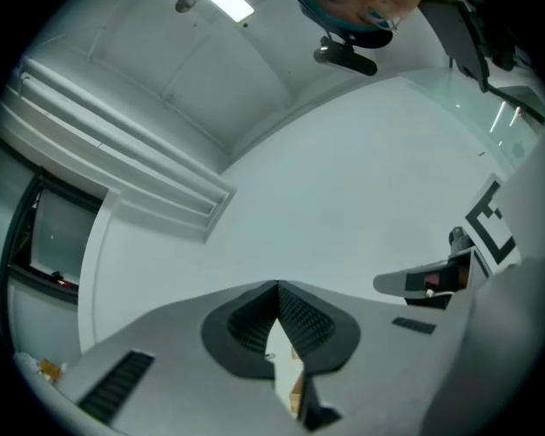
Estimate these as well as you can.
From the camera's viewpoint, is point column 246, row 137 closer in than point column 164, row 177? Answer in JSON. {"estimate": false}
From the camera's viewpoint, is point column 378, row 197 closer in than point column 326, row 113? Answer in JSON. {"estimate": true}
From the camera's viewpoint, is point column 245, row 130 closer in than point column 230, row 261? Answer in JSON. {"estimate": false}
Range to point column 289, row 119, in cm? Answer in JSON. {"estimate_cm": 134.0}
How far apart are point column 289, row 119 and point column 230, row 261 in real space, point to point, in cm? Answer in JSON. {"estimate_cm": 163.8}
